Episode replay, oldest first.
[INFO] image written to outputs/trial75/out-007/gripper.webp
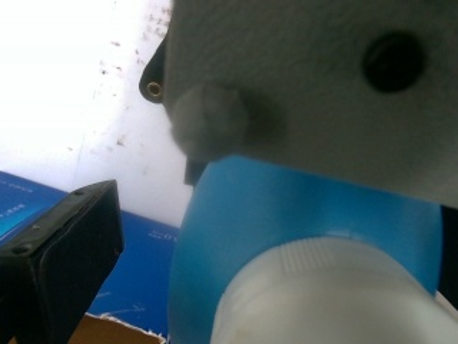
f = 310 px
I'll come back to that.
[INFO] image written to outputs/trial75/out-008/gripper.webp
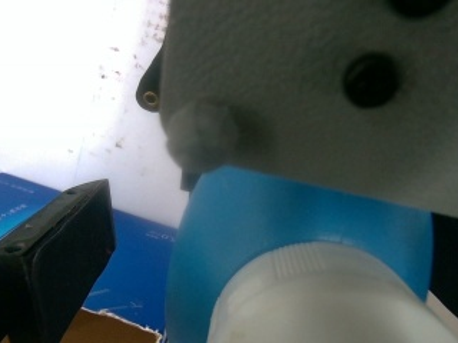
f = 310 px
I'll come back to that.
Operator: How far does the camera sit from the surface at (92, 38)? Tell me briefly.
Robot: Close to 32.6 cm.
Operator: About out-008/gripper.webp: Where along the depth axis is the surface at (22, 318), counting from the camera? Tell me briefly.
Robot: Approximately 6.5 cm.
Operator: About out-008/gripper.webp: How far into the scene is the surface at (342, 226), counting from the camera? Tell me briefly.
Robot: About 6.2 cm.
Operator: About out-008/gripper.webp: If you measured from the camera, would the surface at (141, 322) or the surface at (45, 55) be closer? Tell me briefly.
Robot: The surface at (141, 322), I think.
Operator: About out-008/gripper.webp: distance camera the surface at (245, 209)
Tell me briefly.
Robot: 6.6 cm from the camera.
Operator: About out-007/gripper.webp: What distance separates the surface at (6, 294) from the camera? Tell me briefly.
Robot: Looks like 7.6 cm.
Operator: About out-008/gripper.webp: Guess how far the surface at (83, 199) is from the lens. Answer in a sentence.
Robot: Its depth is about 8.6 cm.
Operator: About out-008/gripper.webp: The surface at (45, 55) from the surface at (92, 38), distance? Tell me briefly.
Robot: About 5.7 cm apart.
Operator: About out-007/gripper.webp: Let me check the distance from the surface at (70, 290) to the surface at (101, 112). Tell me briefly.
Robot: Estimated: 28.4 cm.
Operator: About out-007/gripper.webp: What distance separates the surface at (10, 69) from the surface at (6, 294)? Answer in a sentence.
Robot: It's about 34.3 cm.
